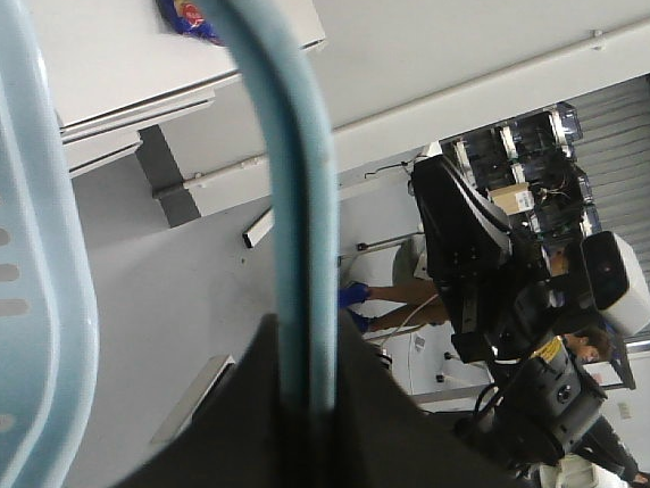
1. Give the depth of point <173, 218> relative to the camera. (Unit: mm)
It's about 1570 millimetres away.
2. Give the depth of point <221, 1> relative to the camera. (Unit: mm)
It's about 72 millimetres away.
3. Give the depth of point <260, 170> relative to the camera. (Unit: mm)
It's about 1457 millimetres away.
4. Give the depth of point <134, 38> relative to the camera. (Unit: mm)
It's about 577 millimetres away.
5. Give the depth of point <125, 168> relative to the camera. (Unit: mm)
It's about 1463 millimetres away.
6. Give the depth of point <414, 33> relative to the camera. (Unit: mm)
It's about 1177 millimetres away.
